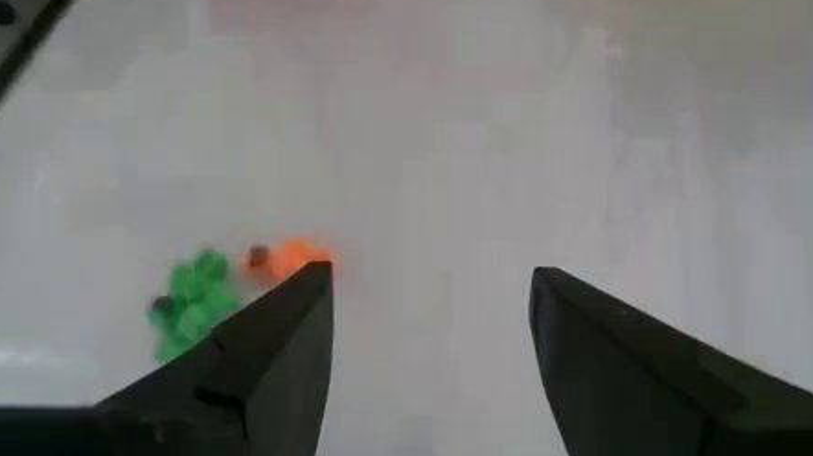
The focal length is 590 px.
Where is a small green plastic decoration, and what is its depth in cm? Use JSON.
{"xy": [199, 302], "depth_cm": 22.2}
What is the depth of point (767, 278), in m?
0.201
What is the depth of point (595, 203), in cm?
22.6
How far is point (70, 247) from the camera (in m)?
0.246
